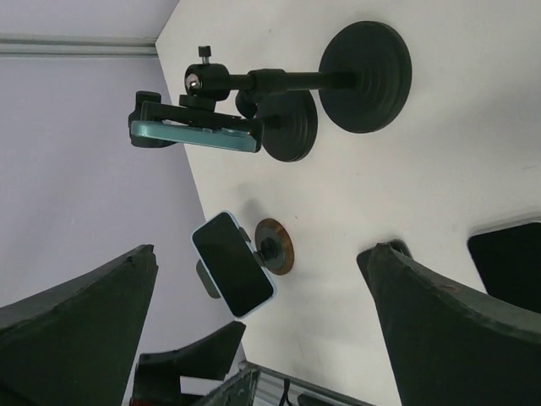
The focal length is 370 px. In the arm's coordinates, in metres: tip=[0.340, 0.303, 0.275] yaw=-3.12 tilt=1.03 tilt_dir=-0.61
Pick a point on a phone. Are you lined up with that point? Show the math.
Phone: at (237, 271)
Where the gripper would land if lowered straight down: (521, 162)
Offset right in the picture ≈ -0.286 m
Offset up in the picture ≈ -0.197 m
Picture right, in the arm's axes = (cos(yaw), sin(yaw)) = (cos(-3.12), sin(-3.12)) = (-1.000, -0.022)
Picture up, in the arm's axes = (-sin(yaw), cos(yaw)) = (0.022, -1.000)
Move = offset right × picture right + offset up × picture up = -0.286 × (-1.000, -0.022) + (-0.197) × (0.022, -1.000) = (0.282, 0.203) m
New position = tip + move = (0.340, 0.303) + (0.282, 0.203) = (0.622, 0.506) m
Length of the move = √(0.282² + 0.203²) = 0.347 m
Lined up (within 0.02 m)? 0.347 ≥ 0.02, so no
